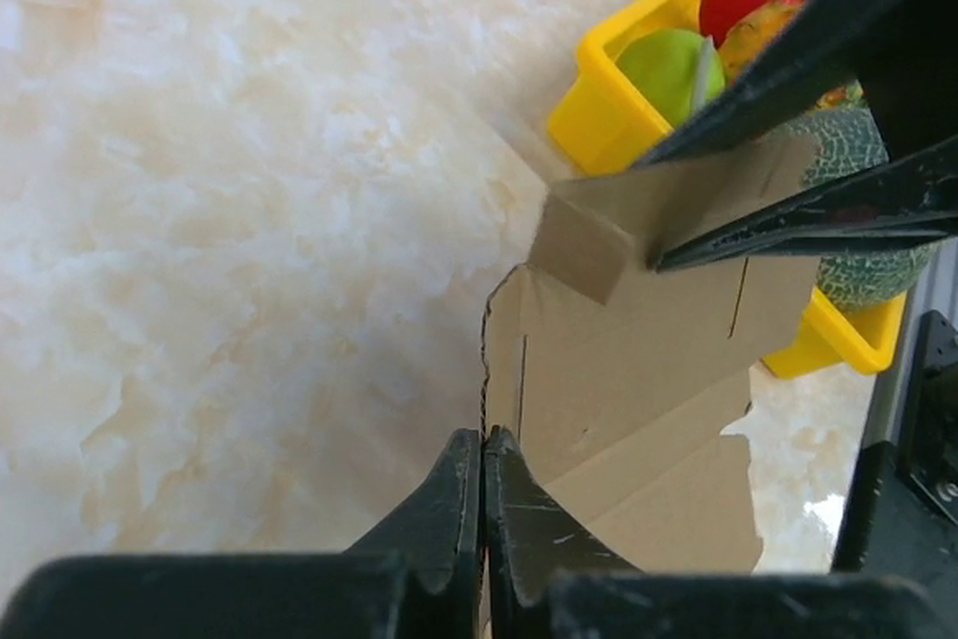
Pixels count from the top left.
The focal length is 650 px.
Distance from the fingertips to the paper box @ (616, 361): 83 mm.
